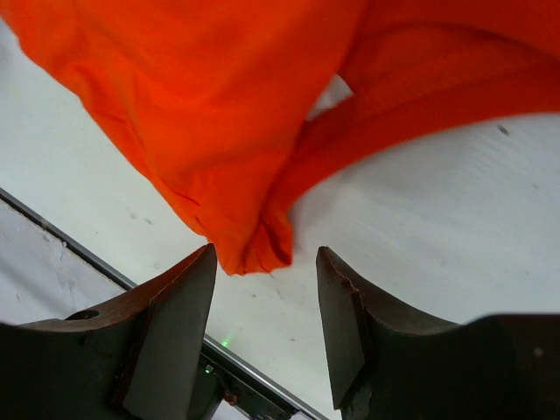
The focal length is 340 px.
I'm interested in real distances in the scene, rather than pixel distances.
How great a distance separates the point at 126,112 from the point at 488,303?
0.219m

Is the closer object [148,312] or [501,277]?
[148,312]

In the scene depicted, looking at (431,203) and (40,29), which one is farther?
(40,29)

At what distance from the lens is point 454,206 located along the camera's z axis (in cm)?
15.5

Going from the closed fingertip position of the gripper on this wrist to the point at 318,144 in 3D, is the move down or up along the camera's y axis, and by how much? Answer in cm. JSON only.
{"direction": "up", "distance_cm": 4.9}

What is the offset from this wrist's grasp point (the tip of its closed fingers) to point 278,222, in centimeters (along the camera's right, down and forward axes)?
(0.5, -1.2, 4.7)

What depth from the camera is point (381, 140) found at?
0.476ft

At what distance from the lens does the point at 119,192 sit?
0.859 feet

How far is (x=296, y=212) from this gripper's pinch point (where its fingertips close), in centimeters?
5.4

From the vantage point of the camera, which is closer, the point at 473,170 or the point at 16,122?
the point at 473,170

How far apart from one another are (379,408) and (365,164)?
0.114 m

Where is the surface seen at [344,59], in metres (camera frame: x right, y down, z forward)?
(0.025, -0.060, 0.131)

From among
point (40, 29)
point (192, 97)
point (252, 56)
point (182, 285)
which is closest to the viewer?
point (182, 285)

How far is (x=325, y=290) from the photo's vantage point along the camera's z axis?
12.7 cm

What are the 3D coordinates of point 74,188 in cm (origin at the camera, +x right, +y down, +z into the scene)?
(-17.3, -2.2, 28.6)

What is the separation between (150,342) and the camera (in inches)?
2.89

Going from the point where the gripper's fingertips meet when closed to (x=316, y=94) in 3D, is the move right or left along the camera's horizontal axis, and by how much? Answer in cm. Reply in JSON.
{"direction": "right", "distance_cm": 2.1}

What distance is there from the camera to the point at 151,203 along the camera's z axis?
9.95 inches

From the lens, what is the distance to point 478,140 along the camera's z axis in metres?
0.135

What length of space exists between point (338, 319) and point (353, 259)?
4.06 inches

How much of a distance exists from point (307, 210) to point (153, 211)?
0.419 ft

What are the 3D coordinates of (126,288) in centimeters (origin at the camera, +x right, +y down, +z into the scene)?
(-15.8, 7.5, 35.1)

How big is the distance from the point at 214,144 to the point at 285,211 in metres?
0.054

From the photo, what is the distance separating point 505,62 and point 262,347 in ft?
0.908

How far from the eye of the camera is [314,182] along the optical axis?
168 millimetres

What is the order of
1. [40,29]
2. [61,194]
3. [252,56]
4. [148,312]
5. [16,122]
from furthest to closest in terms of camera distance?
[61,194] > [16,122] > [40,29] > [252,56] > [148,312]

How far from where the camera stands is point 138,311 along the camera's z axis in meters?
0.077
